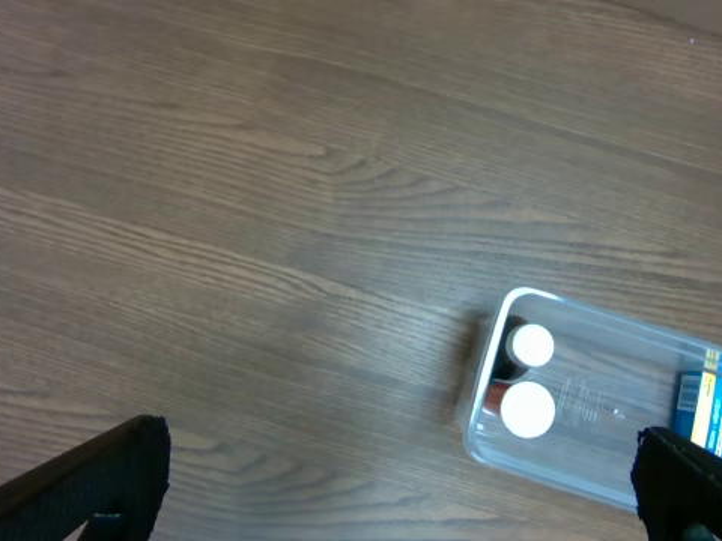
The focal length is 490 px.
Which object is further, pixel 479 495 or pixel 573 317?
pixel 479 495

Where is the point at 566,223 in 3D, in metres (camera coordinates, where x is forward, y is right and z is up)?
(0.467, 0.203, 0.047)

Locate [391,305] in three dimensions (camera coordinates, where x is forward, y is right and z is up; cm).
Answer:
(45.0, 2.9, -3.3)

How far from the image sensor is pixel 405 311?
17.70 inches

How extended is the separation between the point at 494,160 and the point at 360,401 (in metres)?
0.266

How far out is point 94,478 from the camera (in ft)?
0.251

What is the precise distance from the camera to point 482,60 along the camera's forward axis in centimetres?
49.5

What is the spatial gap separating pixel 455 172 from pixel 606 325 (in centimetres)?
20.1

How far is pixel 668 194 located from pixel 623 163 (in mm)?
56

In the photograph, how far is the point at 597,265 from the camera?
1.509 feet

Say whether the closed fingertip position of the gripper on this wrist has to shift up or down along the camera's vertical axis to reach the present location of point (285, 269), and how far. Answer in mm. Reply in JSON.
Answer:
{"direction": "up", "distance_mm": 35}

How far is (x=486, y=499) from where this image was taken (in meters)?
0.422

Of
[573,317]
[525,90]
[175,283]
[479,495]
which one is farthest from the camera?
[525,90]

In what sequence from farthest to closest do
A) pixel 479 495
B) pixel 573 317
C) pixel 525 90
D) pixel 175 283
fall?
pixel 525 90 → pixel 175 283 → pixel 479 495 → pixel 573 317

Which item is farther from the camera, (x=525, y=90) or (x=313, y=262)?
(x=525, y=90)

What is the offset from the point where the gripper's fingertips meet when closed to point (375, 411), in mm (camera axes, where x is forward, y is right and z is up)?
(339, 6, -91)

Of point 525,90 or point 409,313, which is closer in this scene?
point 409,313

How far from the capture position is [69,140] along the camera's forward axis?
0.473 m

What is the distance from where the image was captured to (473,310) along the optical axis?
451 millimetres

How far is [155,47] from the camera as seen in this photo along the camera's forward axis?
0.491m

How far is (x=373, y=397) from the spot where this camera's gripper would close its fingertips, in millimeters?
350

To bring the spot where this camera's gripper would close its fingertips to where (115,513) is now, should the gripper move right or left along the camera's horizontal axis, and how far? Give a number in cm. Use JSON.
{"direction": "left", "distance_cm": 4.8}

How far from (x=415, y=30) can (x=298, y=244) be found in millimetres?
254

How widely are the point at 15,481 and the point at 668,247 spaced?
20.98 inches

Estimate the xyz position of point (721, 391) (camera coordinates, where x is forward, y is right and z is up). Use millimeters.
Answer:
(394, 311, -105)

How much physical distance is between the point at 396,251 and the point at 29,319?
326mm

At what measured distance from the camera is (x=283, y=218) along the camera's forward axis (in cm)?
46.3
